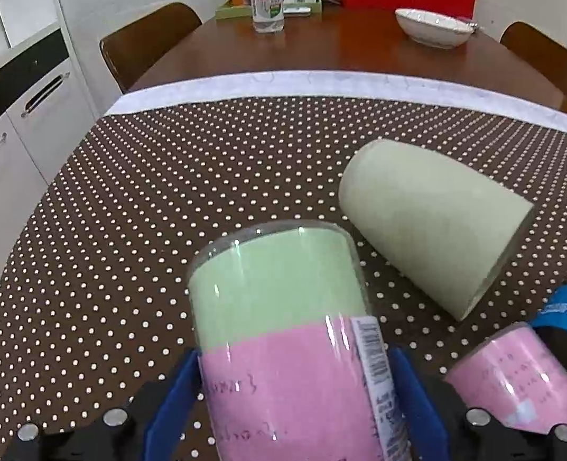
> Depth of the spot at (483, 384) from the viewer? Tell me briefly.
Relative to the camera, the spot at (483, 384) sits at a depth of 10.5 cm.
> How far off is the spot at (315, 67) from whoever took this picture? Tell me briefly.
The spot at (315, 67) appears at a camera distance of 42.2 cm.
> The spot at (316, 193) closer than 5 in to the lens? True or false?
false
